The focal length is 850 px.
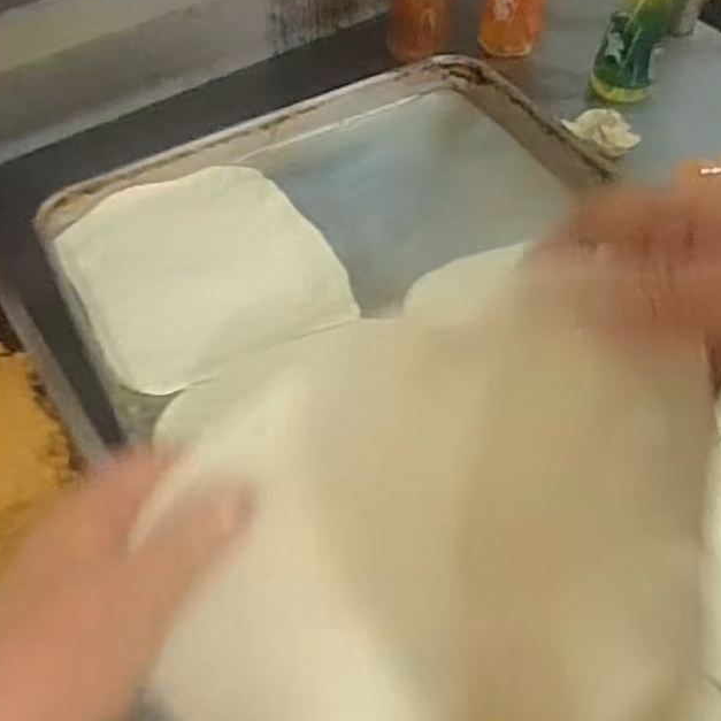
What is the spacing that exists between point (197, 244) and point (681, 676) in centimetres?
44.3

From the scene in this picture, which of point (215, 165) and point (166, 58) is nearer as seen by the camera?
point (215, 165)

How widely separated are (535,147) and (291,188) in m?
0.203

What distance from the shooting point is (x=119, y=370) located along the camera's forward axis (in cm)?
55.4

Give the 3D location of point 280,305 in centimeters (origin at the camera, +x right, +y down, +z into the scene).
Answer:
(-5.7, -4.0, 59.7)

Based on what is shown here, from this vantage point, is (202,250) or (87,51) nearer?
(202,250)

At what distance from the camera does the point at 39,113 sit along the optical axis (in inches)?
37.15

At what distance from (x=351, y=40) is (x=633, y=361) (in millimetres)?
838

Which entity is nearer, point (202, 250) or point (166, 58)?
point (202, 250)

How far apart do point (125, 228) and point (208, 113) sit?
45.3cm

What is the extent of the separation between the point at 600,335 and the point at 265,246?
0.388 m

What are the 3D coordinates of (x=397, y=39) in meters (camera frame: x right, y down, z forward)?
(0.044, -0.386, 0.996)

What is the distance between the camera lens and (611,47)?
0.901 meters

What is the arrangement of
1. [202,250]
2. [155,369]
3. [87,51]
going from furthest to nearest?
1. [87,51]
2. [202,250]
3. [155,369]

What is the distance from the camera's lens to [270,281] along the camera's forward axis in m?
0.608

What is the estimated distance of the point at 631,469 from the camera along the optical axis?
0.283 metres

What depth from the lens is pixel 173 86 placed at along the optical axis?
1.004m

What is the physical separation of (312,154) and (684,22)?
1.851 ft

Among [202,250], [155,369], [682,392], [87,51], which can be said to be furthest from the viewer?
[87,51]

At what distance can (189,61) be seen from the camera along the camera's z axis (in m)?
0.990

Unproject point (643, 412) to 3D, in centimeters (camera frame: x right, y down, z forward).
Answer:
(8.9, 1.6, 28.0)

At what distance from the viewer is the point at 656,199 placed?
26.6 cm

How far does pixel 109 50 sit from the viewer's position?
3.102 ft
